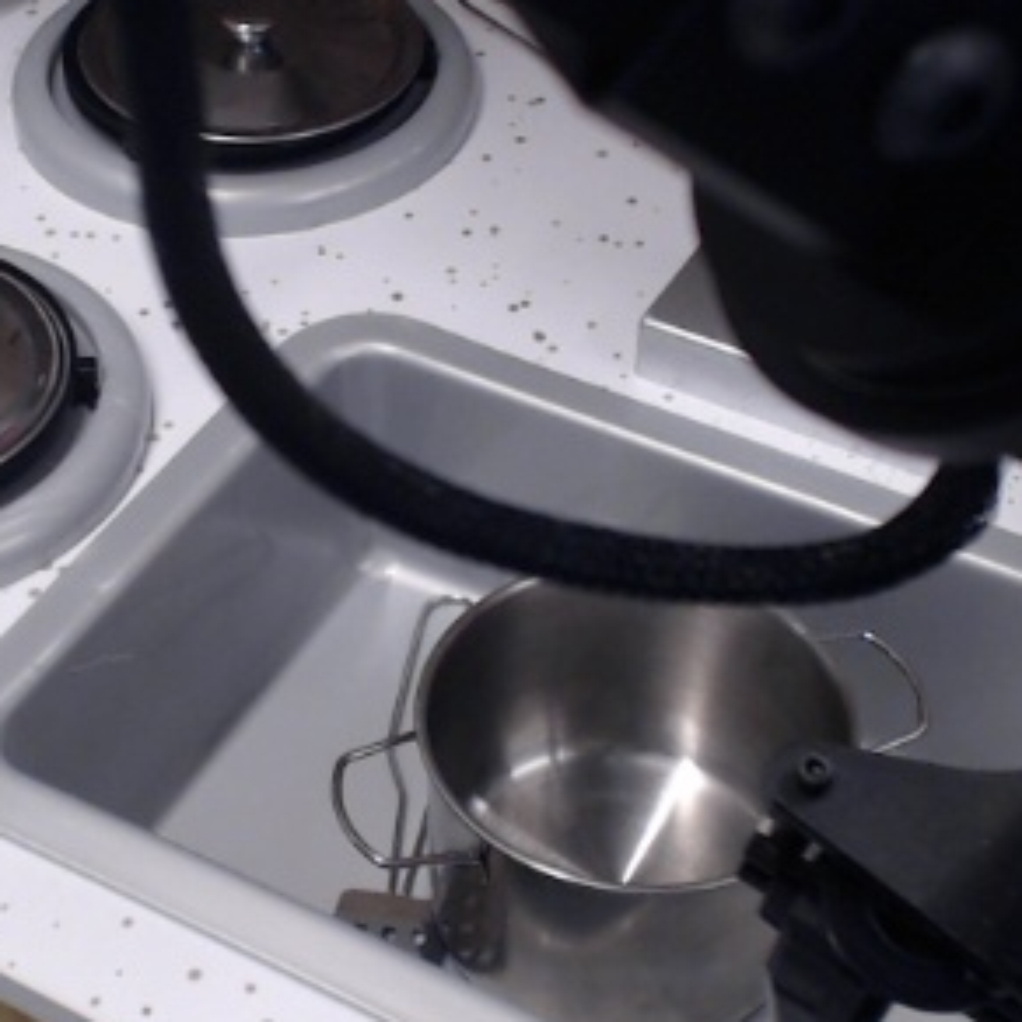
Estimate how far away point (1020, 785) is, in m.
0.30
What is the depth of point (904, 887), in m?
0.29
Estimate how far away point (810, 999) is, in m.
0.31
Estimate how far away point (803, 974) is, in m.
0.31
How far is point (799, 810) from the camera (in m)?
0.29
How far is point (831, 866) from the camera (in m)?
0.30
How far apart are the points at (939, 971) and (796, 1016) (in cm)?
2.5
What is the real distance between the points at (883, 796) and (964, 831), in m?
0.01
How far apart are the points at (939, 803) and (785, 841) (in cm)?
2.4
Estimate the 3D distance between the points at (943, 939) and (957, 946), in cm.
1.8
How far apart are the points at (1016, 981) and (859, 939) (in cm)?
2.5
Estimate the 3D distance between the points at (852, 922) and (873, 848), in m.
0.01
